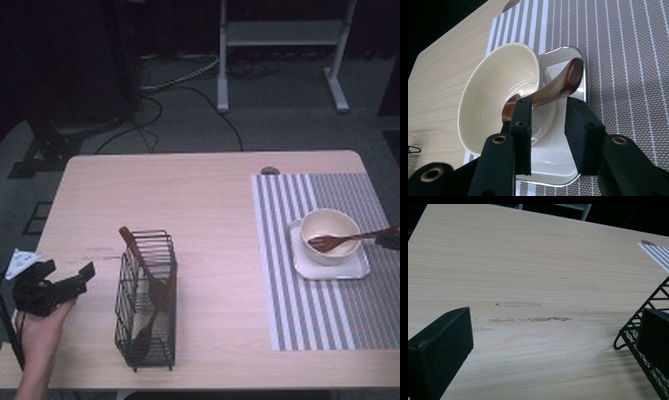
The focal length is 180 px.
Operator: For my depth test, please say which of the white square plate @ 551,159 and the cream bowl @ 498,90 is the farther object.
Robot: The cream bowl
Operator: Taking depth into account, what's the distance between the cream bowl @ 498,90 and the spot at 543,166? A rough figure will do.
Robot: 11 centimeters
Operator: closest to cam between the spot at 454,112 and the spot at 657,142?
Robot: The spot at 657,142
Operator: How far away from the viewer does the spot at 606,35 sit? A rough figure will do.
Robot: 21 centimeters
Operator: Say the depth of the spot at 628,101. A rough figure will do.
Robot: 17 centimeters
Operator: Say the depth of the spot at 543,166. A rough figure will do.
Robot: 19 centimeters
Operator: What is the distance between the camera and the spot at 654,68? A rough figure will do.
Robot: 17 centimeters
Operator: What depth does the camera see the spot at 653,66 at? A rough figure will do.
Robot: 17 centimeters
